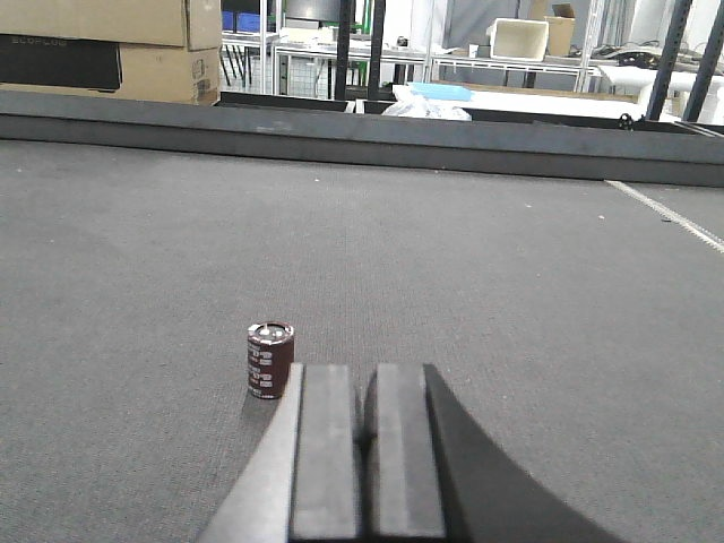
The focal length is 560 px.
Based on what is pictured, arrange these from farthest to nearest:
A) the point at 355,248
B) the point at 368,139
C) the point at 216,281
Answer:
the point at 368,139, the point at 355,248, the point at 216,281

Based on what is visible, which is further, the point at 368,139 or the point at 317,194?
the point at 368,139

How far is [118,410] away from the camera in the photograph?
13.98 inches

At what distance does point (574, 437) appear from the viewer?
0.357 m

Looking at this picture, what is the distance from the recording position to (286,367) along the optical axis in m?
0.378

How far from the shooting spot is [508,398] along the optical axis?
0.390 m

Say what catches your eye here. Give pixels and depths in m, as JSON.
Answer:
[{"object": "worktop", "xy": [509, 282], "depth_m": 0.566}, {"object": "cylindrical capacitor", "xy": [269, 360], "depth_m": 0.365}]

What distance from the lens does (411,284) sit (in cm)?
54.8

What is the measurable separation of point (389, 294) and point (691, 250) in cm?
40.0

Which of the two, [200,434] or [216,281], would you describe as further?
[216,281]

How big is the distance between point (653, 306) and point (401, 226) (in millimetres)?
294

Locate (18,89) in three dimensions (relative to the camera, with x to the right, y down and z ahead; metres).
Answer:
(-0.557, -0.265, 0.910)

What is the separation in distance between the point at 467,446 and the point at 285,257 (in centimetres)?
51.6

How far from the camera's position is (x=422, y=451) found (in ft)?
0.287

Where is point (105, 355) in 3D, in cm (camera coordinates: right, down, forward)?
(-18.7, 7.6, 41.0)

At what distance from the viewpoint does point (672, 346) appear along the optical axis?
0.466 meters

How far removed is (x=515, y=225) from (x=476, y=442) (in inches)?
26.27

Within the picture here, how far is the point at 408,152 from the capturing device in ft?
3.203
